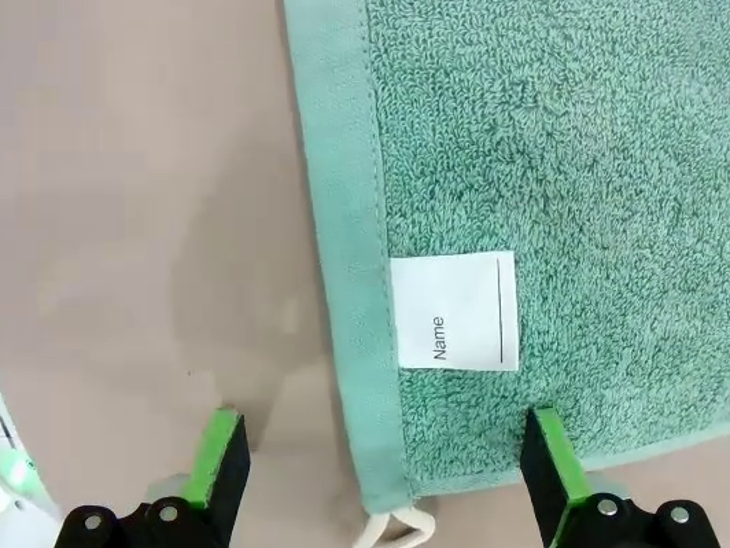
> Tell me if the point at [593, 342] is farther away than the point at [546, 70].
yes
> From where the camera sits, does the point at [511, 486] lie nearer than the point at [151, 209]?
no
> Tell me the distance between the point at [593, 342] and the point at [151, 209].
around 12.8 cm
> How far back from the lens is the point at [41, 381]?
around 14.1 cm
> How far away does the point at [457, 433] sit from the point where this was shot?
around 14.5 cm
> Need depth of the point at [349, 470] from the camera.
around 15.0 cm
